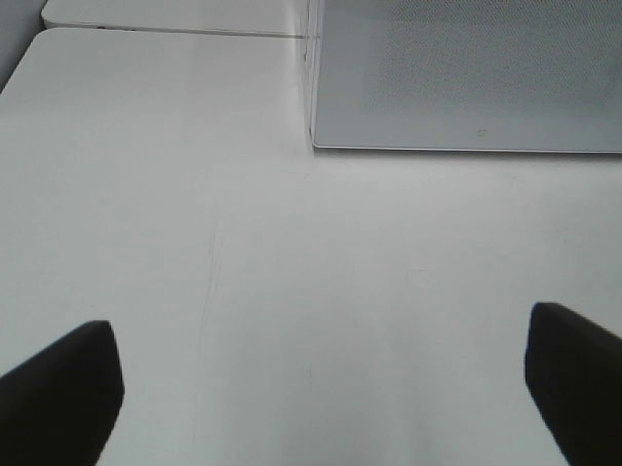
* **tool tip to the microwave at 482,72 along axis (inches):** 16
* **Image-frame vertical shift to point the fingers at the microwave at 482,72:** up
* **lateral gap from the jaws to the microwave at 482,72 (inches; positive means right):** 6
